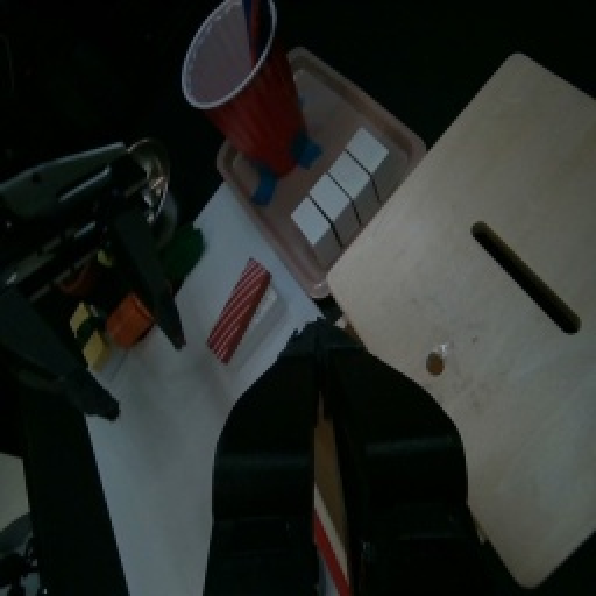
lens-to-point column 38, row 534 distance - 42.6 centimeters.
point column 29, row 564 → point column 301, row 129 length - 48.2 centimeters.
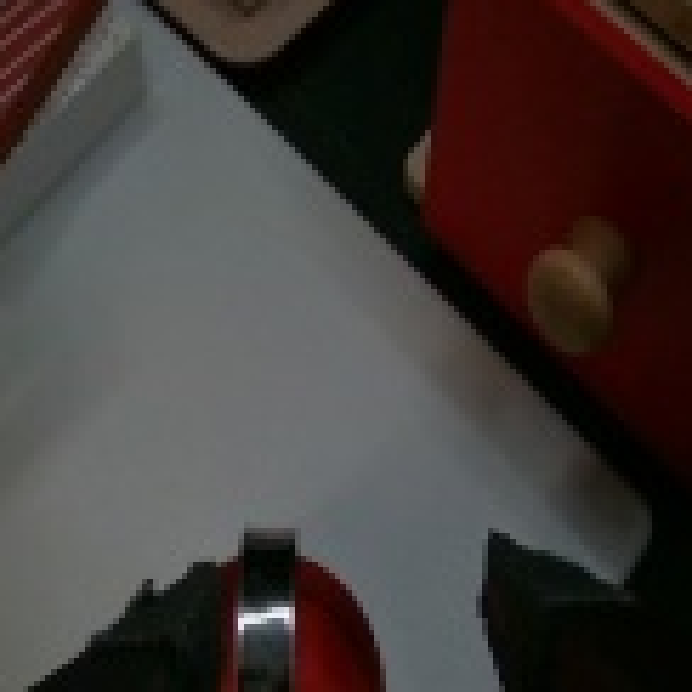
lens-to-point column 360, row 241 distance - 29.8 centimeters.
point column 666, row 110 → point column 558, row 473 length - 9.3 centimeters.
